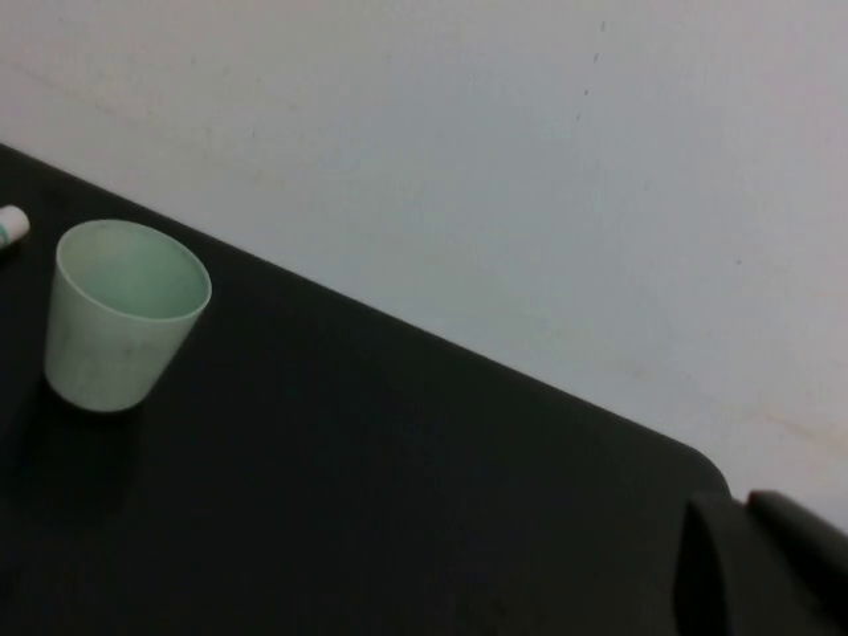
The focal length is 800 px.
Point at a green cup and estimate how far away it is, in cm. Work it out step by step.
Position in the image: (130, 290)
Opposite edges: (116, 410), (139, 225)
Span in the image = sqrt((139 - 116)**2 + (410 - 225)**2) = 186 px
True span ~ 10.4 cm
Distance = focal length * true span / span in the image = 800 * 10.4 / 186 = 44.7 cm
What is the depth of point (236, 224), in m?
0.627
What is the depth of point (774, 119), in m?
0.557
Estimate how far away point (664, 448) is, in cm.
71.7
